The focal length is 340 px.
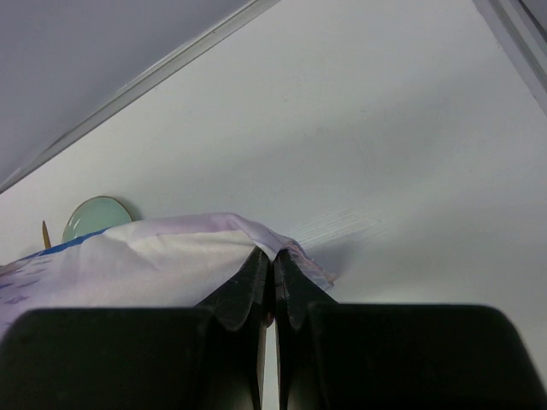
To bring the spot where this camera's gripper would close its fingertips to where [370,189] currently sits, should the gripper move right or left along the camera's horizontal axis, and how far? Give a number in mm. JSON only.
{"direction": "right", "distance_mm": 132}

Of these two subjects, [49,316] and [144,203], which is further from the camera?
[144,203]

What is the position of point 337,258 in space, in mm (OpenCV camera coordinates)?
(89, 73, 452)

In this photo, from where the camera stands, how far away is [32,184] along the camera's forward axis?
747 mm

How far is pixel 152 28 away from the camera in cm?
56.4

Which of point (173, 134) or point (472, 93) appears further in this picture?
point (173, 134)

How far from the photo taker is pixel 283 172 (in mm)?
499

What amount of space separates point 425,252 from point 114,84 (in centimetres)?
62.7

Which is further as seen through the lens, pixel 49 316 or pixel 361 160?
pixel 361 160

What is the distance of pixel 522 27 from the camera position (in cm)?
40.8

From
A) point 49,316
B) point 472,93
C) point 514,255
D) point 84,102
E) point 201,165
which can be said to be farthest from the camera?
point 84,102

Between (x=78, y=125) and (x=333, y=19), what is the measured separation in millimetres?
563

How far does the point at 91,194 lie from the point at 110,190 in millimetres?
56

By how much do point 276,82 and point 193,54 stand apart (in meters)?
0.188

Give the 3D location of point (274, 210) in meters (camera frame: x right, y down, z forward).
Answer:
(0.006, 0.010, 0.496)

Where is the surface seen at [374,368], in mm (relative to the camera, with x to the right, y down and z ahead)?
(9, 15, 30)

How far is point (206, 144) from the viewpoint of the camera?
56.1 cm

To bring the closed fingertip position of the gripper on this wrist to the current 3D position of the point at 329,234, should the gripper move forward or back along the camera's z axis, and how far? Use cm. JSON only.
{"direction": "forward", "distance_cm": 31.1}

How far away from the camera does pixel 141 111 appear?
632 millimetres

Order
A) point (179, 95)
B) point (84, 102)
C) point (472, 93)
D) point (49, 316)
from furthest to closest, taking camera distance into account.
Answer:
point (84, 102)
point (179, 95)
point (472, 93)
point (49, 316)

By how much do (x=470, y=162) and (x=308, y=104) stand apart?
22.8 cm

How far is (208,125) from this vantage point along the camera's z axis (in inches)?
22.17

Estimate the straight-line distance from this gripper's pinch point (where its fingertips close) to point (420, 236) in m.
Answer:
0.324

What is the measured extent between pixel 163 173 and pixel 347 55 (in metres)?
0.356

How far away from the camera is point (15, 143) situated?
713 mm

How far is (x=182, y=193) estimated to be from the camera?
0.570m

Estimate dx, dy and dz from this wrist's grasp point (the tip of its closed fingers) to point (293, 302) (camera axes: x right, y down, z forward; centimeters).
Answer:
(0.5, 0.3, -6.8)
